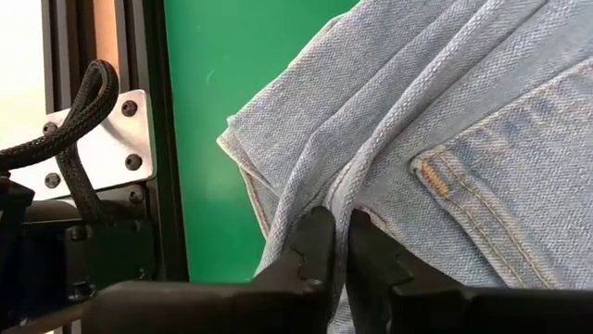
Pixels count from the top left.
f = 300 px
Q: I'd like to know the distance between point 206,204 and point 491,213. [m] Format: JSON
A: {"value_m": 0.144}
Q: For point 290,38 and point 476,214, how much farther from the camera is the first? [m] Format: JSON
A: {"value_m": 0.038}
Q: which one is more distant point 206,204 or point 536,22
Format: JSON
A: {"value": "point 206,204"}
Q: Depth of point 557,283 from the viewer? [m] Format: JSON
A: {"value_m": 0.123}
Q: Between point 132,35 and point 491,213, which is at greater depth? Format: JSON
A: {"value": "point 132,35"}
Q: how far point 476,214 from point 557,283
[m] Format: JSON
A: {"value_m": 0.041}
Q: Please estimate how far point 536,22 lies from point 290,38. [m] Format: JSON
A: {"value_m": 0.114}
